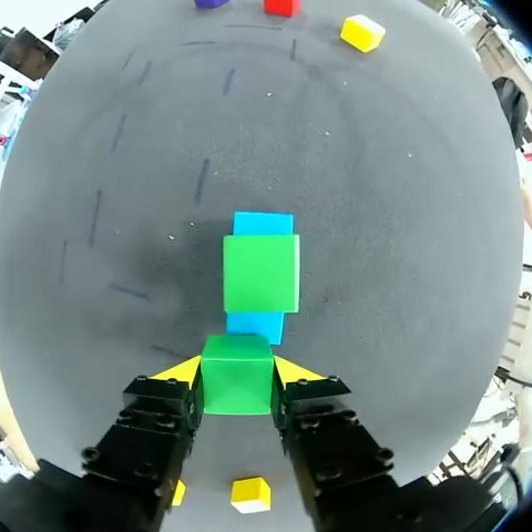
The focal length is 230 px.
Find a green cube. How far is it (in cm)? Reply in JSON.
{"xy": [262, 265], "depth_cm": 8.9}
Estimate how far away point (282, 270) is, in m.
0.09
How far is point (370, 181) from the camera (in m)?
0.14
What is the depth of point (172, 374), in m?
0.09
